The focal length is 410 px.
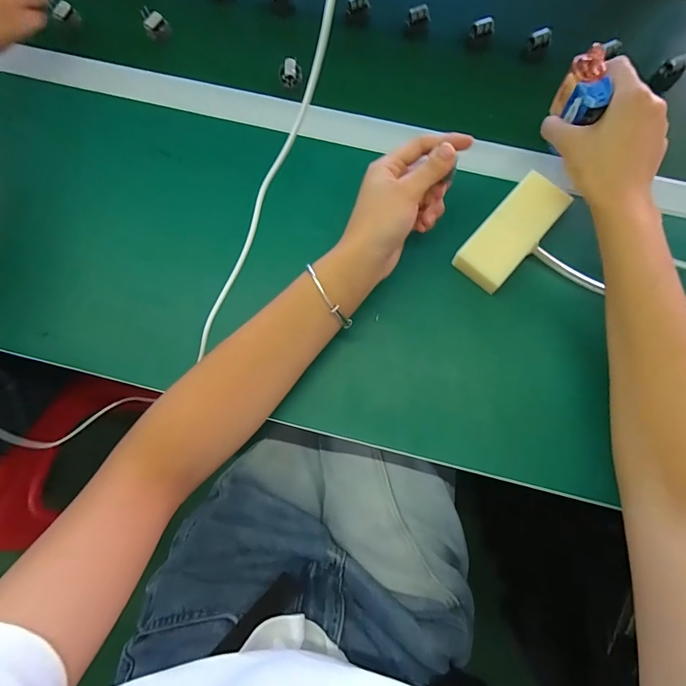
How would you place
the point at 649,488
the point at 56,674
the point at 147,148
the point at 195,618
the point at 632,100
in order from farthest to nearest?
1. the point at 147,148
2. the point at 195,618
3. the point at 632,100
4. the point at 649,488
5. the point at 56,674

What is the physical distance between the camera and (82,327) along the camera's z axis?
49.4 cm

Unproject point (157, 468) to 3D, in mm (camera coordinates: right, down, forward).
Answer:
(-133, 89, 309)

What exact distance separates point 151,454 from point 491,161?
0.407 m

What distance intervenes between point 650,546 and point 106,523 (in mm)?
360

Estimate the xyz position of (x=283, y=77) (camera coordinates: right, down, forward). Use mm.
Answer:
(-66, -303, 445)

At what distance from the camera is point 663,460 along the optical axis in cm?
27.7

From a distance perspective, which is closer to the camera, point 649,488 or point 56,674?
point 56,674

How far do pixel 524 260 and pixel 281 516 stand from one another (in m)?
0.375

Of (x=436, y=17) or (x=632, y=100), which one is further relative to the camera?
(x=436, y=17)

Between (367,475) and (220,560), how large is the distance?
0.180 metres

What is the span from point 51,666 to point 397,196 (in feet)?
1.123

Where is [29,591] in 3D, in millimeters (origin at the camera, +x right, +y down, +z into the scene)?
(-176, 139, 250)

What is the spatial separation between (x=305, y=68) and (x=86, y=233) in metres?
0.344

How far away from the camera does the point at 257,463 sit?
50.8 centimetres

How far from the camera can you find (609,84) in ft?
1.040

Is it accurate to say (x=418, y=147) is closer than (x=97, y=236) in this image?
Yes

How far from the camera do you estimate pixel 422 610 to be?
42.5 centimetres

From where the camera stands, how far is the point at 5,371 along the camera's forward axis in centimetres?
57.0

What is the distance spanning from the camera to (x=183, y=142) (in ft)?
1.540

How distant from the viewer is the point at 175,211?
50.2cm

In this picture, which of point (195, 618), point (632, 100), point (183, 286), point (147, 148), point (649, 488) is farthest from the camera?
point (183, 286)

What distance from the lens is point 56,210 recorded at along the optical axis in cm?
43.1
